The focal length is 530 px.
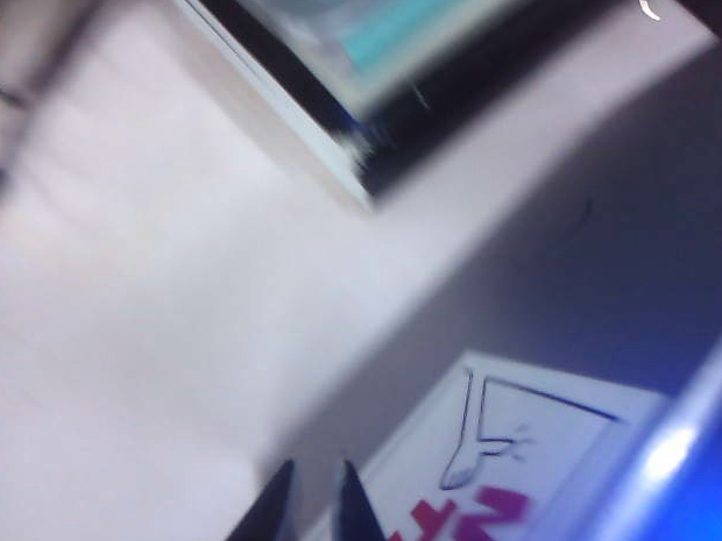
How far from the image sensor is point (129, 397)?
299 mm

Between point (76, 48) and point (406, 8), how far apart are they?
225mm

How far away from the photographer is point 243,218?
0.33 m

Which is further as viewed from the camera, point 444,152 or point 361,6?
point 444,152

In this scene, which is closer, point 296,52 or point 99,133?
point 296,52

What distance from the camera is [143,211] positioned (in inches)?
12.77

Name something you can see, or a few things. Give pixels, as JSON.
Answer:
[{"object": "white red-lettered sticker", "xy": [511, 465]}]

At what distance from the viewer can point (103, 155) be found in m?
0.33

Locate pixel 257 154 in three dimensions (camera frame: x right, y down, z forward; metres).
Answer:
(-0.065, -0.074, 0.336)

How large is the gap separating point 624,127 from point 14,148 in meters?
0.39

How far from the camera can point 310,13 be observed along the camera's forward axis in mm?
250

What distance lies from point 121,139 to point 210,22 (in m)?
0.09

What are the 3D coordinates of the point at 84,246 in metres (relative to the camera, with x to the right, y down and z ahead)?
(-0.164, -0.015, 0.318)

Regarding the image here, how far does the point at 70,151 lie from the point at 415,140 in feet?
0.70

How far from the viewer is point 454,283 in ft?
1.04

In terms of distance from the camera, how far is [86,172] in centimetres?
32.9

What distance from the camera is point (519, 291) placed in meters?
0.31
